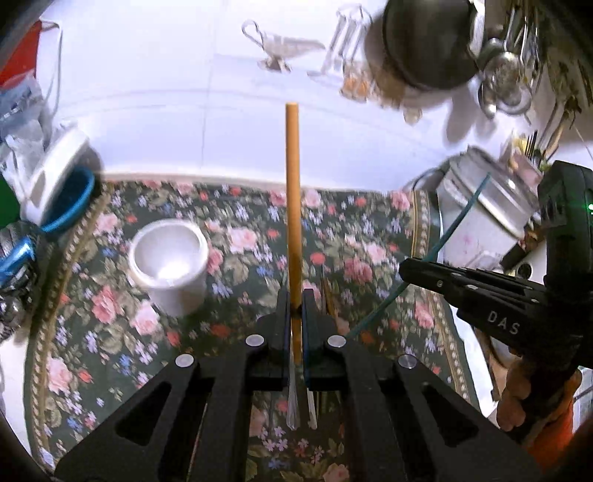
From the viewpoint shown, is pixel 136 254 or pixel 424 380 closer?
pixel 424 380

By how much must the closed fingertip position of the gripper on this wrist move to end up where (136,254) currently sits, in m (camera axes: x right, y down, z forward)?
(-0.177, -0.018, 0.076)

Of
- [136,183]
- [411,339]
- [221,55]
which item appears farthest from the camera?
[136,183]

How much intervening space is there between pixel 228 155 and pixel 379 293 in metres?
0.37

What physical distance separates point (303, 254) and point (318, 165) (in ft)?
0.61

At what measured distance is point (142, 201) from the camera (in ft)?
1.19

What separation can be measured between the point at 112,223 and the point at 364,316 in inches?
18.12

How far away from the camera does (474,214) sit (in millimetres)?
347

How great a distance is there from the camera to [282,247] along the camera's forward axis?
0.39 metres

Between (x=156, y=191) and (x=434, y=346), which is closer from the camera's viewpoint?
(x=434, y=346)

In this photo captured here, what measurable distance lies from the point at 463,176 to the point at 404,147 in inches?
5.78

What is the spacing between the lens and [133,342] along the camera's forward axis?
211 millimetres

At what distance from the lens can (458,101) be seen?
34.2 centimetres

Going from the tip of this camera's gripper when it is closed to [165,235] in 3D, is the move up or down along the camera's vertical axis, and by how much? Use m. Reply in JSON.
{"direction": "up", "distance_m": 0.038}

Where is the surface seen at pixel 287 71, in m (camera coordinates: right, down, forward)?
(-0.015, -0.269, 0.294)

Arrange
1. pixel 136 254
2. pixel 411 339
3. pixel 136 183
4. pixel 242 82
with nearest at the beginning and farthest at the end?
pixel 136 254 → pixel 242 82 → pixel 411 339 → pixel 136 183

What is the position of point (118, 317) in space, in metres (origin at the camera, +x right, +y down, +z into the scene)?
(-0.240, 0.106, 0.221)

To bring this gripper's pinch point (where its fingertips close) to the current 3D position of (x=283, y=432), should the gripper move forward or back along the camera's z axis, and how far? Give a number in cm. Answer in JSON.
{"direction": "forward", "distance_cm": 6.4}

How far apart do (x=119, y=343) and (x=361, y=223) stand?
0.48m

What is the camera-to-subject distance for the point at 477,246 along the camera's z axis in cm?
36.1

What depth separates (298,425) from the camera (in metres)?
0.20

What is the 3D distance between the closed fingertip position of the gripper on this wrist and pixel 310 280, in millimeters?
231

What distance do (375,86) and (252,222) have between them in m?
0.34

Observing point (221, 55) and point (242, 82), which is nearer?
point (221, 55)

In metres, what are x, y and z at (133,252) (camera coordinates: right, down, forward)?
(-0.178, 0.014, 0.201)

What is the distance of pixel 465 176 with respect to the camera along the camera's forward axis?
0.36 metres

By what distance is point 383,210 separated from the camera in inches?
18.15
